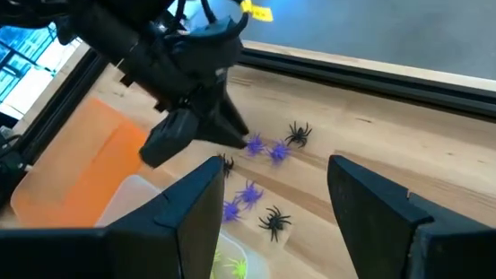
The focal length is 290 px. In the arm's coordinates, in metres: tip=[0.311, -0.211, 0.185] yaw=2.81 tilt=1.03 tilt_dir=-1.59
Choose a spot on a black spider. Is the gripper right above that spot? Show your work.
Black spider: pixel (276, 220)
Going straight down, the gripper lands at: (366, 248)
Gap right in the picture ≈ -0.081 m
Gap up in the picture ≈ 0.033 m
Picture right, in the arm's axes = (cos(yaw), sin(yaw)) = (cos(2.81), sin(2.81)) = (-0.946, 0.326)
Picture up, in the arm's axes = (-sin(yaw), cos(yaw)) = (-0.326, -0.946)
Move = gap right × picture right + gap up × picture up = -0.081 × (-0.946, 0.326) + 0.033 × (-0.326, -0.946) = (0.066, -0.058) m
Goal = tip + move = (0.311, -0.211) + (0.066, -0.058) = (0.377, -0.269) m
Length of the move = √(0.066² + (-0.058)²) = 0.088 m
Lined up (within 0.02 m)? 0.088 ≥ 0.02, so no
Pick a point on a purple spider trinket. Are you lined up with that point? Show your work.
Purple spider trinket: pixel (256, 145)
Going straight down, the gripper lands at: (366, 248)
Gap right in the picture ≈ -0.101 m
Gap up in the picture ≈ 0.122 m
Picture right, in the arm's axes = (cos(yaw), sin(yaw)) = (cos(2.81), sin(2.81)) = (-0.946, 0.326)
Picture up, in the arm's axes = (-sin(yaw), cos(yaw)) = (-0.326, -0.946)
Move = gap right × picture right + gap up × picture up = -0.101 × (-0.946, 0.326) + 0.122 × (-0.326, -0.946) = (0.056, -0.148) m
Goal = tip + move = (0.311, -0.211) + (0.056, -0.148) = (0.367, -0.359) m
Length of the move = √(0.056² + (-0.148)²) = 0.158 m
Lined up (within 0.02 m)? 0.158 ≥ 0.02, so no
